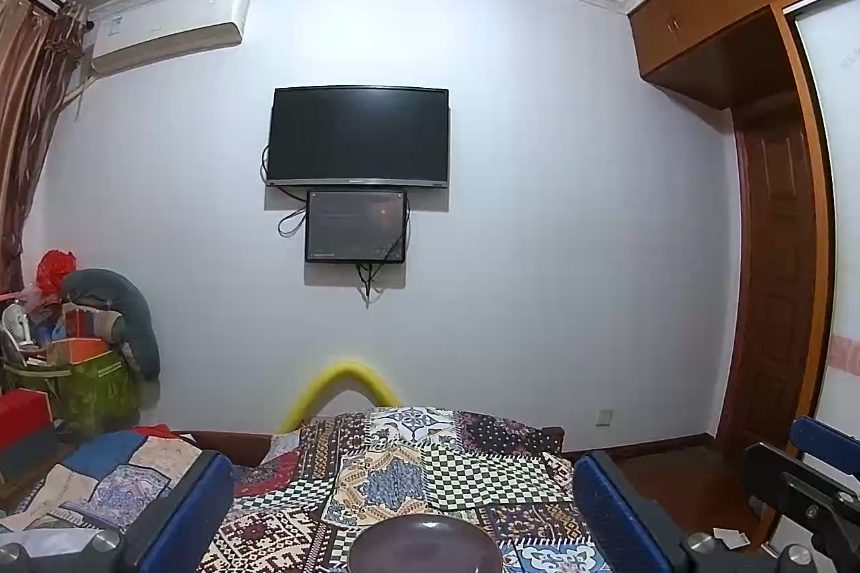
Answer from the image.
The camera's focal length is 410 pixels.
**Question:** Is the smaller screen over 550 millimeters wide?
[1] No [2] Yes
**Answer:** 1

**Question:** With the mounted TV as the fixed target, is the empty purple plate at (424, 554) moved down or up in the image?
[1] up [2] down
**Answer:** 1

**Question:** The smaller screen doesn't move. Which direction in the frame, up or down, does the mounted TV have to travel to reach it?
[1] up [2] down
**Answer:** 2

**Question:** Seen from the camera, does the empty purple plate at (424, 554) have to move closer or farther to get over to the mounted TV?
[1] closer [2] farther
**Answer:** 2

